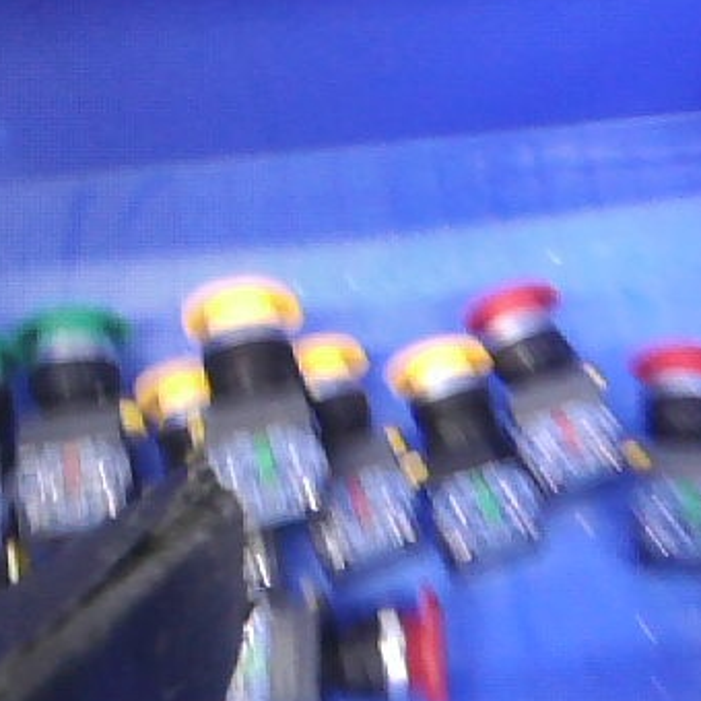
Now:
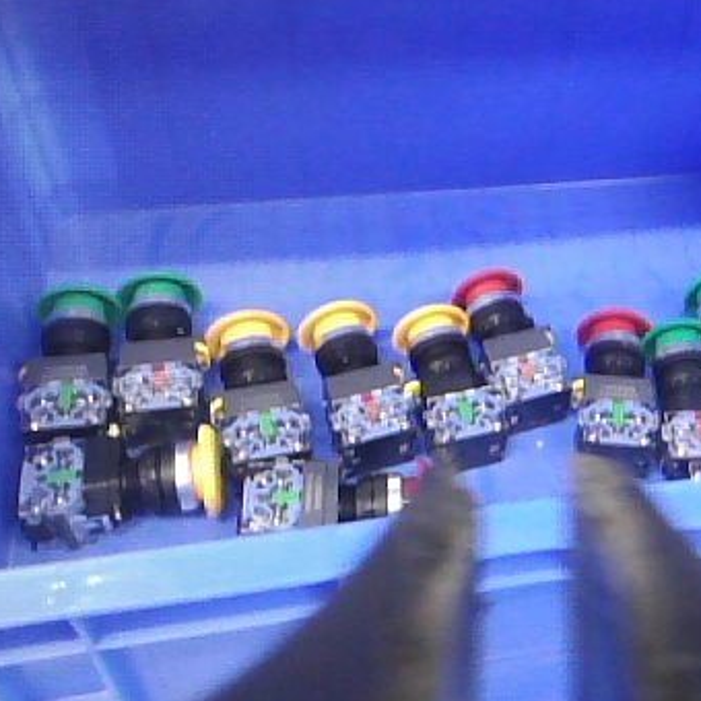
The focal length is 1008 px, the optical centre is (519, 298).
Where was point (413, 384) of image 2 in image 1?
[417, 463]
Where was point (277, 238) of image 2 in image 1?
[234, 216]
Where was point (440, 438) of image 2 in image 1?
[456, 555]
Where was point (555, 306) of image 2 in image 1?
[601, 311]
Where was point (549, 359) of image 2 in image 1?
[597, 418]
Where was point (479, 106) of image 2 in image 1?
[500, 37]
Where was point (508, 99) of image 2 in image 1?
[540, 27]
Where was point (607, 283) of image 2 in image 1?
[668, 274]
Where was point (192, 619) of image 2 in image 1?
out of view
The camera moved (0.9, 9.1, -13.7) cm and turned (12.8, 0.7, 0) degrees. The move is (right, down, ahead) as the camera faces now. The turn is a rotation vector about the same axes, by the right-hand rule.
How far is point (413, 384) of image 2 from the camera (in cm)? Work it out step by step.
Same point in image 1: (417, 463)
Lens distortion: small
Corrected for the turn = (417, 463) rotated by (-12.8, -0.7, 0) degrees = (397, 708)
Shift in y = 708 - 384 = 324 px
Pixels from centre = 708 - 298 = 410 px
Depth = (focal length · move down - pixels from centre · move ahead) / shift = (1008 · 9.1 - 410 · (-13.7)) / 324 = (9172.8 - (-5617)) / 324 = 14789.8 / 324 = 45.6 cm
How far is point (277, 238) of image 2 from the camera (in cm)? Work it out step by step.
Same point in image 1: (234, 216)
Lens distortion: small
Corrected for the turn = (234, 216) rotated by (-12.8, -0.7, 0) degrees = (219, 442)
Shift in y = 442 - 238 = 204 px
Pixels from centre = 442 - 298 = 144 px
Depth = (focal length · move down - pixels from centre · move ahead) / shift = (1008 · 9.1 - 144 · (-13.7)) / 204 = (9172.8 - (-1972.8)) / 204 = 11145.6 / 204 = 54.6 cm
